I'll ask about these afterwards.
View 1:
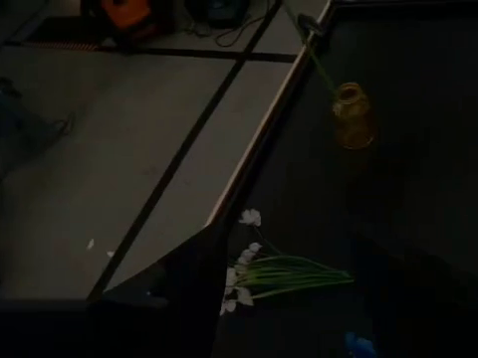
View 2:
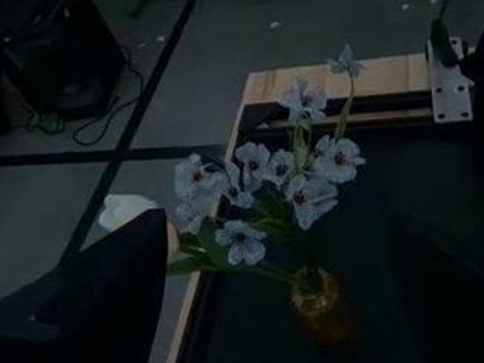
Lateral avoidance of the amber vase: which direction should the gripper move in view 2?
left
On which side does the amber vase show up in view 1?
right
